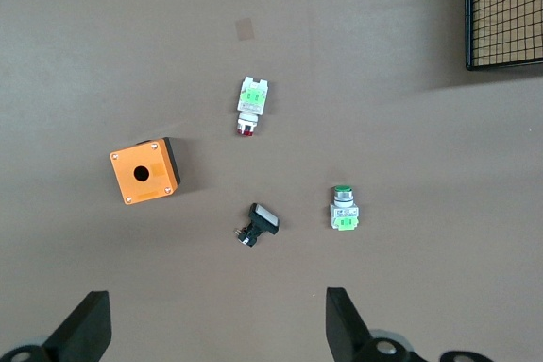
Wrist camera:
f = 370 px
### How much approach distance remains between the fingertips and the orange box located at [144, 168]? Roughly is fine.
14 inches

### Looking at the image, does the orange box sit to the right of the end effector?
No

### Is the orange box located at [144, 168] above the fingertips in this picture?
Yes

